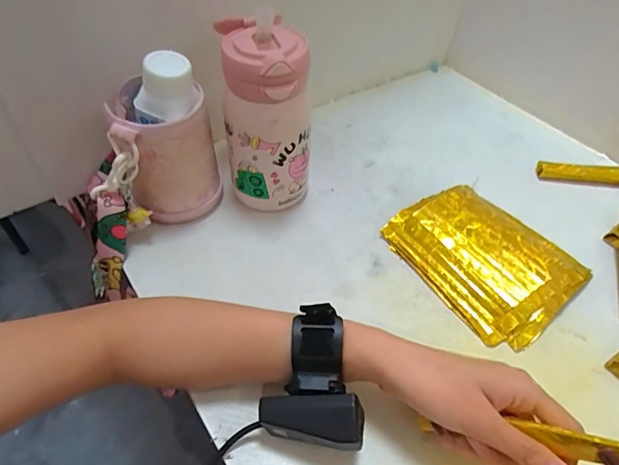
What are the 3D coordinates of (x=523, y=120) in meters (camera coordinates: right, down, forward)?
(0.293, -0.154, 0.605)

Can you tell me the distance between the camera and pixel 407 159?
541 millimetres

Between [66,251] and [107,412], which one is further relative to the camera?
[66,251]

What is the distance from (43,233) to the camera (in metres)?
1.348

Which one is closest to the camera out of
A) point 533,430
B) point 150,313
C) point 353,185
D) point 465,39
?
point 533,430

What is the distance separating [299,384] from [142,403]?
855 millimetres

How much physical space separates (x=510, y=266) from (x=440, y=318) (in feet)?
0.270

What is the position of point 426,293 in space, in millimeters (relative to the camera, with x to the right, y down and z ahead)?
(110, 57, 419)

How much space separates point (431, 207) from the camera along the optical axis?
0.455 meters

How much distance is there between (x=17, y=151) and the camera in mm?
434

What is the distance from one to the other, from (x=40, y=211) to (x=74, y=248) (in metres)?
0.189

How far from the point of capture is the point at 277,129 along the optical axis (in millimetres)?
392

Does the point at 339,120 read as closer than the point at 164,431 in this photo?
Yes

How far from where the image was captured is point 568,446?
0.265m

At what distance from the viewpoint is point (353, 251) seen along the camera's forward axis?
448mm

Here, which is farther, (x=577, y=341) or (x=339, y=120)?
(x=339, y=120)

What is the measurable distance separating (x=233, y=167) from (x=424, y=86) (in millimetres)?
360

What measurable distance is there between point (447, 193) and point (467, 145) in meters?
0.126

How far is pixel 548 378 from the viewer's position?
1.213 ft

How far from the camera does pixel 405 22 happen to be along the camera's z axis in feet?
1.972

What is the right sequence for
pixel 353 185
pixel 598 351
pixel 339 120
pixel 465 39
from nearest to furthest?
pixel 598 351 < pixel 353 185 < pixel 339 120 < pixel 465 39

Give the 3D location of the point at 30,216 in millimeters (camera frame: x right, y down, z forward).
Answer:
(-814, -47, 1276)

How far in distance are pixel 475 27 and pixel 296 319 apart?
0.574m
